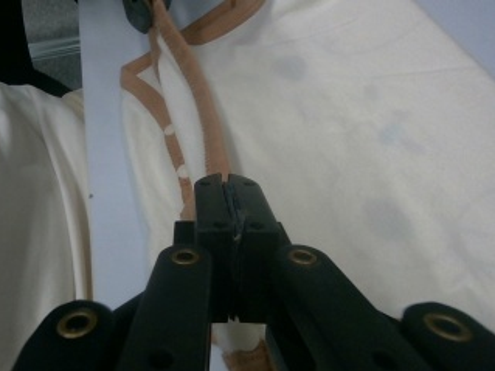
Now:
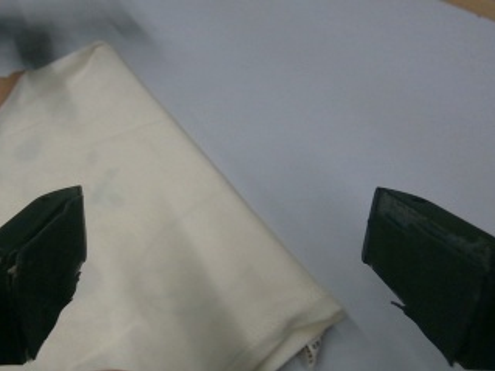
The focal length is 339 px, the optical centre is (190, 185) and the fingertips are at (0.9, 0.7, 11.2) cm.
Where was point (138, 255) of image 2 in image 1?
[455, 212]
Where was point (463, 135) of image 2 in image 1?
out of view
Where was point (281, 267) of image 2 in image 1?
out of view
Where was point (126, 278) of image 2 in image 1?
[446, 233]
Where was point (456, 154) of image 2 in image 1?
out of view
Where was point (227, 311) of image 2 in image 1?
out of view
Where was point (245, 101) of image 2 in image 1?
out of view
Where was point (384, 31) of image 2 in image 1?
out of view
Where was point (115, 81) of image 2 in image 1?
[395, 11]
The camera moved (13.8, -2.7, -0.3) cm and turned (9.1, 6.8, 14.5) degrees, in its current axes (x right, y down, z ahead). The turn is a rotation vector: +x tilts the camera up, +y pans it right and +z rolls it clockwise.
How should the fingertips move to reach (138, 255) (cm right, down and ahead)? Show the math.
In image 1: (455, 212)
Lens distortion: small
Without the rotation = (455, 212) rotated by (-9.1, -6.8, -14.5) degrees = (403, 204)
Disparity in x = 403 − 138 = 265 px
Pixels from centre = 403 − 190 = 213 px
Depth = (focal length × move right − pixels from centre × move ahead) / disparity = (339 × 13.8 − 213 × (-0.3)) / 265 = (4678.2 − (-63.9)) / 265 = 4742.1 / 265 = 17.9 cm
Right of the camera = (x − centre x) × depth / focal length = (138 − 190) × 17.9 / 339 = -2.7 cm
Down from the camera = (y − centre y) × depth / focal length = (255 − 185) × 17.9 / 339 = 3.7 cm
From the fingertips = (right, down, depth) − fingertips = (-2.7, 3.7, 17.9) − (0.9, 0.7, 11.2) = (-3.6, 3.0, 6.7) cm
Would closing now pinch that exact spot? no
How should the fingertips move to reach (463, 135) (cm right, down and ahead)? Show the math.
In image 1: out of view, so can't triangulate
Estimated depth ≈ 20.0 cm
Right of the camera ≈ 16.3 cm
Down from the camera ≈ -3.0 cm
From the fingertips = (right, down, depth) − fingertips = (16.3, -3.0, 20.0) − (0.9, 0.7, 11.2) = (15.4, -3.7, 8.8) cm
Would closing now pinch that exact spot? no
